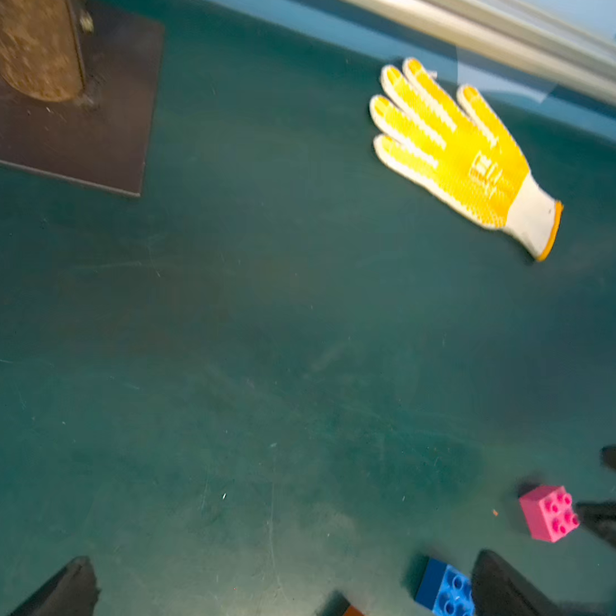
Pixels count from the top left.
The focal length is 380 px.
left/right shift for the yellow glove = 15.6cm right
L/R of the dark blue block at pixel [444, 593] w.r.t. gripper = right
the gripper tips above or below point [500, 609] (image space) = above
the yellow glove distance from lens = 35.7cm
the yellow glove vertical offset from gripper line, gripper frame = 7.7cm up
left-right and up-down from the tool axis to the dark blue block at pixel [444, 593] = 10.9cm right / 17.4cm down
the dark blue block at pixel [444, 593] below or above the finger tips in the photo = below
